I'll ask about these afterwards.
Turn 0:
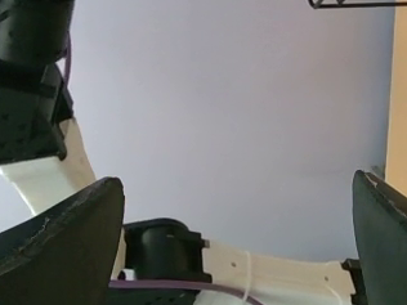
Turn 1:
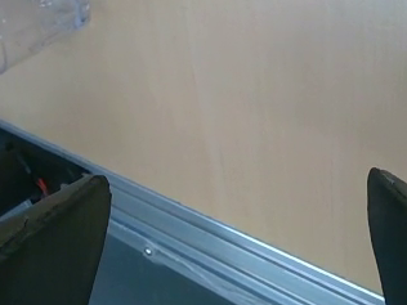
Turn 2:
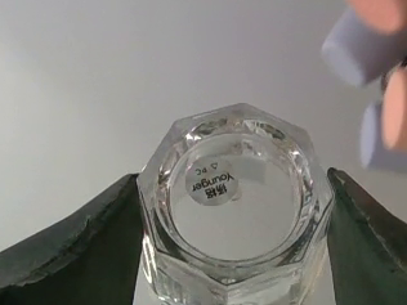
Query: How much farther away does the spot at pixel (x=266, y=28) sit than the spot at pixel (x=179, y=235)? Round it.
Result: ~54 cm
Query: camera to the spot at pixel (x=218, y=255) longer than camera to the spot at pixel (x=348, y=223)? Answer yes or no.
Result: Yes
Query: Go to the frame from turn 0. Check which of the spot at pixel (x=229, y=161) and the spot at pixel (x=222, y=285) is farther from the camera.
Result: The spot at pixel (x=229, y=161)
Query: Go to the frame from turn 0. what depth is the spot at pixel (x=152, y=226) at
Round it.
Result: ~57 cm
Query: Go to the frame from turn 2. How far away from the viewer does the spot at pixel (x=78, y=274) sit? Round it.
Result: ~9 cm
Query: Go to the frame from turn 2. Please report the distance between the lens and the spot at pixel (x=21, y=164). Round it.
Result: ~77 cm
